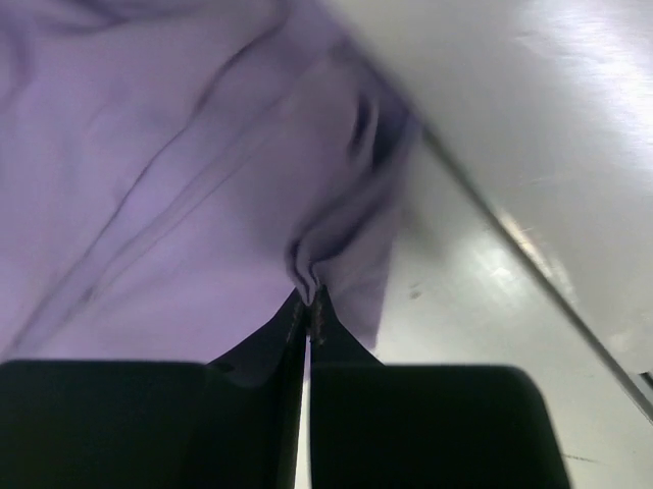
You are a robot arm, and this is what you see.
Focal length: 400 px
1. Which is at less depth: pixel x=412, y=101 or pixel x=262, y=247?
pixel x=412, y=101
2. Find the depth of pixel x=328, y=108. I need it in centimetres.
16
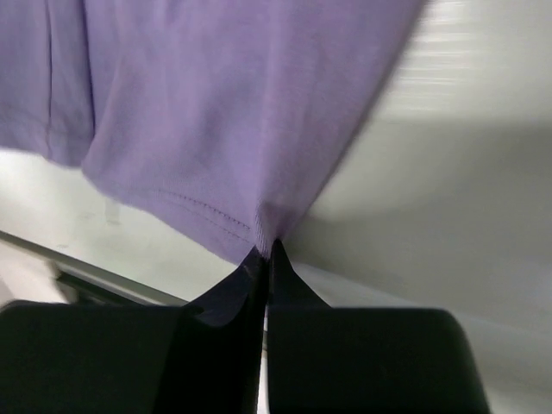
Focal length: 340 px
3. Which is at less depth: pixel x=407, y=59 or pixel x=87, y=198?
pixel x=407, y=59
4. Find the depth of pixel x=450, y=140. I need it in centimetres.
9
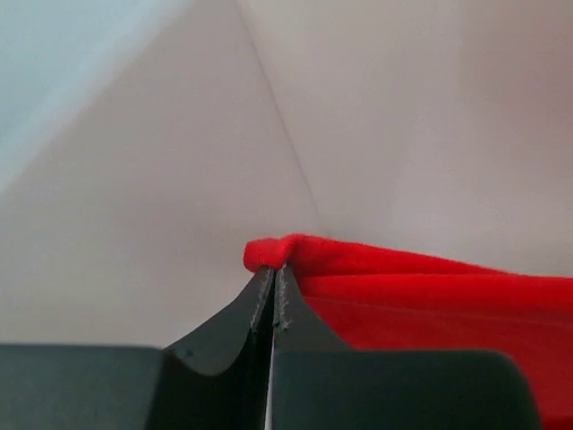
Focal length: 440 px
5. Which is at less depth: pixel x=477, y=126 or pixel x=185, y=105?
pixel x=185, y=105
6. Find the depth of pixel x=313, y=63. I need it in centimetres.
48
